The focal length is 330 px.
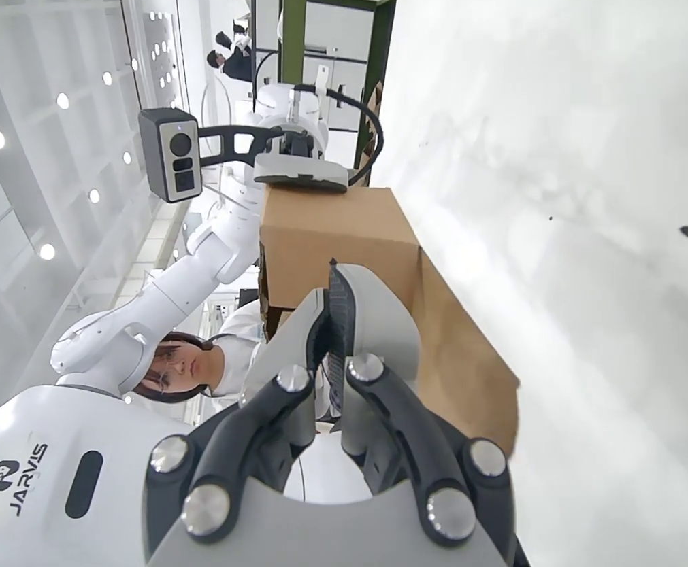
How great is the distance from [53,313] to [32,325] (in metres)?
0.318

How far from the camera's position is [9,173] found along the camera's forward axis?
345.0cm

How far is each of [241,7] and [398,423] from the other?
19.766ft

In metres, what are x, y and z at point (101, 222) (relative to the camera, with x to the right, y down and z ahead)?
(-3.645, -0.915, 4.809)

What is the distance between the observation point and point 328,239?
161mm

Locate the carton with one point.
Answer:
[340, 231]

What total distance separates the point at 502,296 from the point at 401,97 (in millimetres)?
374

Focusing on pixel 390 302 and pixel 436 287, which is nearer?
pixel 390 302

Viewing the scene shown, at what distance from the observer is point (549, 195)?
259mm

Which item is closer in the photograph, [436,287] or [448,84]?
[436,287]

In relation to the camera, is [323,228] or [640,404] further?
[640,404]

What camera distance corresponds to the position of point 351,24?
38.67 inches

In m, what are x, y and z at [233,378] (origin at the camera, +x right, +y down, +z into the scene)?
(-0.302, 0.261, 0.889)

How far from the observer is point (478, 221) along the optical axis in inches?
13.90

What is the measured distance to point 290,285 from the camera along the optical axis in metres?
0.171

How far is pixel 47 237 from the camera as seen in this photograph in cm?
396.2

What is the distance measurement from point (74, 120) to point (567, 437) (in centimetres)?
596.0

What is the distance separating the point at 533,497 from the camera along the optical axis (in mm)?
288
